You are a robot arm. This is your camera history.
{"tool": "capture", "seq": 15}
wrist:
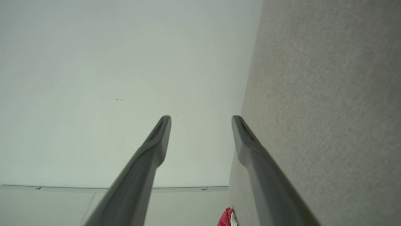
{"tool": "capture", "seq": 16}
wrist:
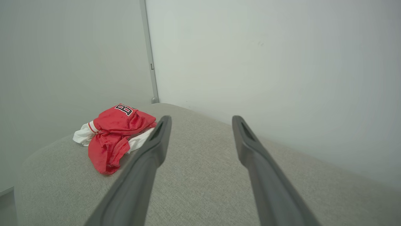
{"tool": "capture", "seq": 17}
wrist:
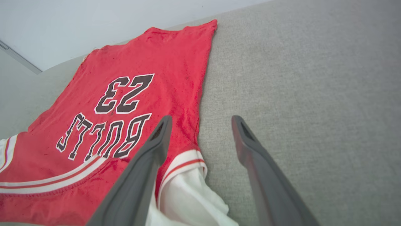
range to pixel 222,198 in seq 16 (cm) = 27.0
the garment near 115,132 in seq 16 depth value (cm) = 37.9
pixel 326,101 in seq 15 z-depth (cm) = 15.4
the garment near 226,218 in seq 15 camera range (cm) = 52.2
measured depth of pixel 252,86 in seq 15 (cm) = 37.2
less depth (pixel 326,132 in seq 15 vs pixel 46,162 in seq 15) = pixel 326,132 in seq 15
